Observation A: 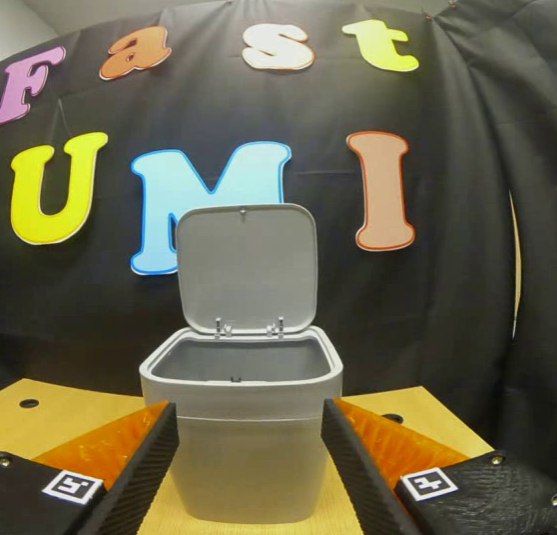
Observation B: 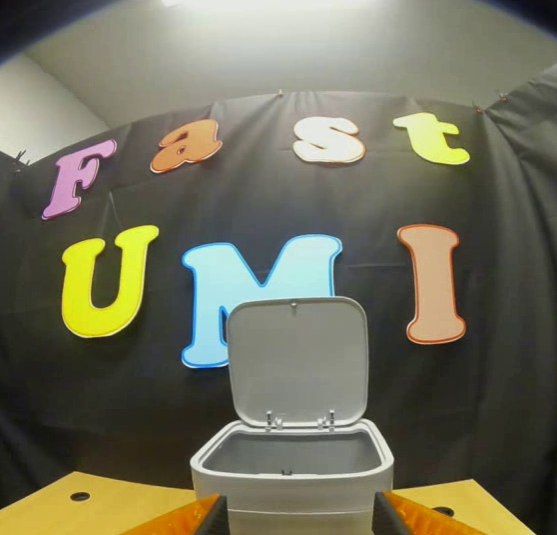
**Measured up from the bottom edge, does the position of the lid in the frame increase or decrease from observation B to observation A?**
Increase

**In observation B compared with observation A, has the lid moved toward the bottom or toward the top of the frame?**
Toward the bottom

